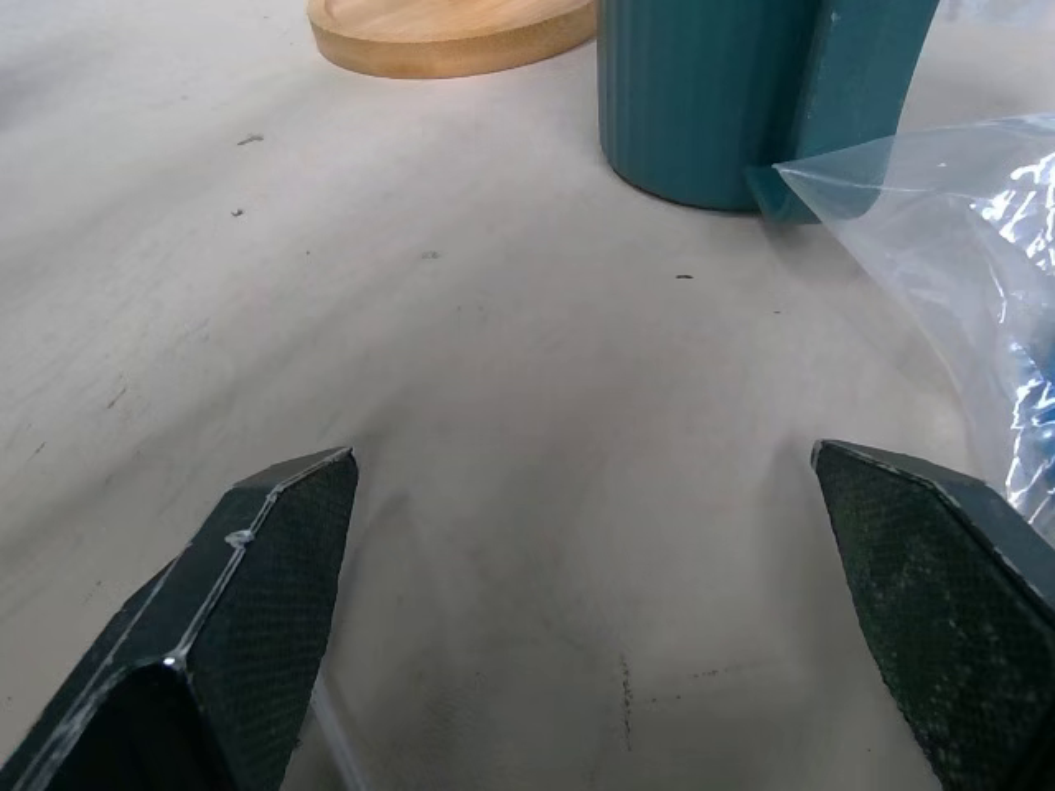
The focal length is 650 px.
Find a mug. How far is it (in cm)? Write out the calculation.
Pixel: (726, 99)
Edges: (599, 109), (900, 109)
Apparent size = 900 - 599 = 301 px
Real size ~ 6.8 cm
Distance from the camera = focal length * real size / apparent size = 650 * 6.8 / 301 = 14.7 cm
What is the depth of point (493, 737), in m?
0.086
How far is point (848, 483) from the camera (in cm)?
8.6
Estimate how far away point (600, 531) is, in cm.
10.4
